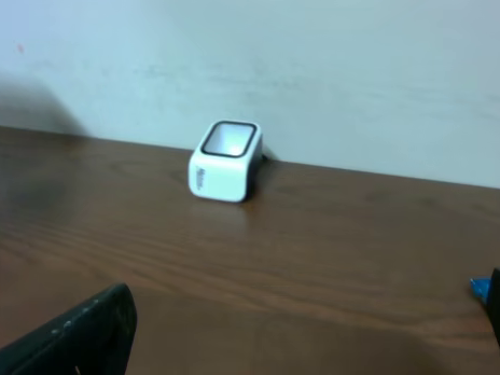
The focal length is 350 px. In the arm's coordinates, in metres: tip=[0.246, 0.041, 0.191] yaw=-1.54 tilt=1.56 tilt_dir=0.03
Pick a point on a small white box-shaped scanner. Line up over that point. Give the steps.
Small white box-shaped scanner: pixel (224, 163)
Where the gripper would land: below the image
Error right in the image ≈ -0.107 m
Error up in the image ≈ 0.387 m
Image right, in the arm's axes = (cos(yaw), sin(yaw)) = (cos(-1.54), sin(-1.54)) = (0.031, -1.000)
Image up, in the arm's axes = (-sin(yaw), cos(yaw)) = (1.000, 0.031)
Move = error right × image right + error up × image up = -0.107 × (0.031, -1.000) + 0.387 × (1.000, 0.031) = (0.384, 0.119) m
Target = tip + move = (0.246, 0.041) + (0.384, 0.119) = (0.630, 0.160) m
Distance to move = √(0.384² + 0.119²) = 0.402 m
Already lined up (within 0.02 m)? 0.402 ≥ 0.02, so no
